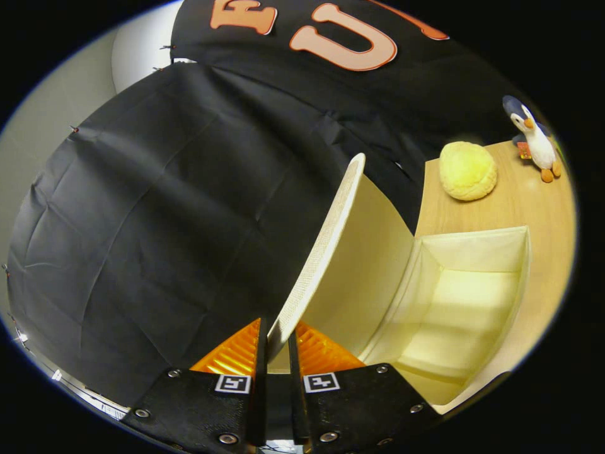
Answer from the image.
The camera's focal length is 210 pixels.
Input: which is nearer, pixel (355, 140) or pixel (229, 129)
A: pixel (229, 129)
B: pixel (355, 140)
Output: A: pixel (229, 129)
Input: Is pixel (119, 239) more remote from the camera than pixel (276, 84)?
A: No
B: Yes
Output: A: No
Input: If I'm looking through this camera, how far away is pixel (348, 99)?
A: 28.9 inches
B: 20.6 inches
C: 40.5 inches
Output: A: 28.9 inches
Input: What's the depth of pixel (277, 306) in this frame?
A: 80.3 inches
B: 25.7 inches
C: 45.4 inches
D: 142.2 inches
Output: B: 25.7 inches
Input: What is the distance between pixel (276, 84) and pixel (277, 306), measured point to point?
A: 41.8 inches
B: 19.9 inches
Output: A: 41.8 inches
